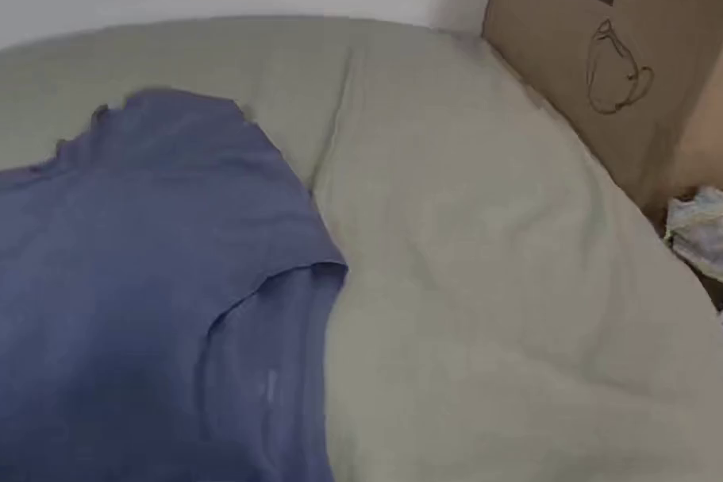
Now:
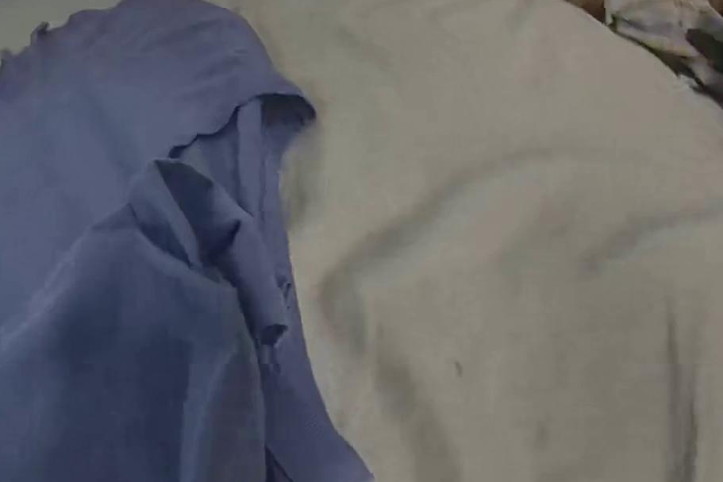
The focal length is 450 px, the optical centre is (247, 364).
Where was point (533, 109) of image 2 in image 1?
[585, 414]
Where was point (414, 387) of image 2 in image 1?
out of view
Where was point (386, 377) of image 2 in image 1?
out of view
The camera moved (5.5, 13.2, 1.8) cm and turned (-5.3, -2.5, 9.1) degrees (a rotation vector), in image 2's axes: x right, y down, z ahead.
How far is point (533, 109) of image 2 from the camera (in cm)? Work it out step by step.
In image 1: (585, 414)
Lens distortion: too large to triangulate
Estimated depth ≈ 21.3 cm
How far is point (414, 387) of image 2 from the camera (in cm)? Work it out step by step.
In image 1: out of view, so can't triangulate
Estimated depth ≈ 14.7 cm
